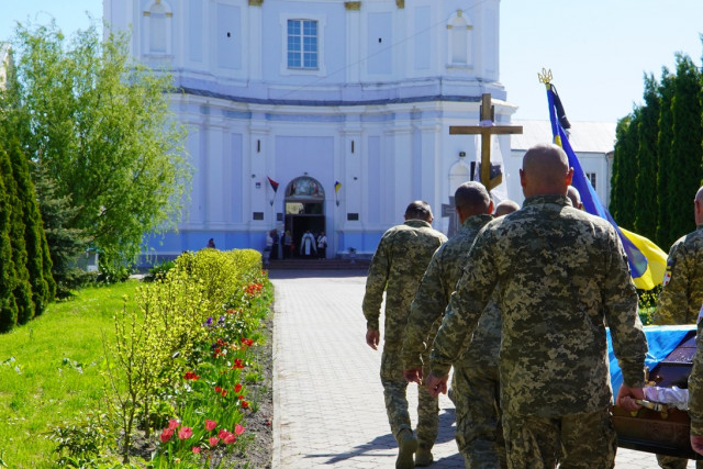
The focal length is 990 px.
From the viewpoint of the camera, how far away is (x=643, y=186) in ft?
79.3

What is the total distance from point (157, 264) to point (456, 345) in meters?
33.1

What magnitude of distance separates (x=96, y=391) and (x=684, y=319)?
6.30 metres

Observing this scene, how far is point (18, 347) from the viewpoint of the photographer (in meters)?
14.2

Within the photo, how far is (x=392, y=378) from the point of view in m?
7.79

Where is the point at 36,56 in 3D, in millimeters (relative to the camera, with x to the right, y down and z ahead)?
(-8505, -4827, 28172)

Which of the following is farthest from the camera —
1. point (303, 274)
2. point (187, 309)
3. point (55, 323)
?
point (303, 274)

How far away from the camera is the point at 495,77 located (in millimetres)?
45278

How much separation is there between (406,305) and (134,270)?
2846 cm

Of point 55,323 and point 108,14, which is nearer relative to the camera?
point 55,323

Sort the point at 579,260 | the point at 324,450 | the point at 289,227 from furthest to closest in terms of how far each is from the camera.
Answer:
the point at 289,227 → the point at 324,450 → the point at 579,260

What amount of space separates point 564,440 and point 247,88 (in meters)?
41.5

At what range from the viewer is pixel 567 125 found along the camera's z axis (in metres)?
11.0

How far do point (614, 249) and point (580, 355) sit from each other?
0.52 meters

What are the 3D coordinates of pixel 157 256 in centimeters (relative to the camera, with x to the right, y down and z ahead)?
(-763, 89, 4034)

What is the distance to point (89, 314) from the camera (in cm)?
1930

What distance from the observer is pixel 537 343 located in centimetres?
442

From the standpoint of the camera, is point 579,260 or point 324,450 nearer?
point 579,260

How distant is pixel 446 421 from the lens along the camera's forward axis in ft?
31.9

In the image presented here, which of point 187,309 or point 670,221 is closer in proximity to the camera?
point 187,309

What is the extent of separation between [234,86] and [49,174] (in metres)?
18.7

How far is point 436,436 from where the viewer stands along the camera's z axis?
7906 mm

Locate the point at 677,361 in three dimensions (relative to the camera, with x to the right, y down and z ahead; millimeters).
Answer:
(1625, 636, 4816)
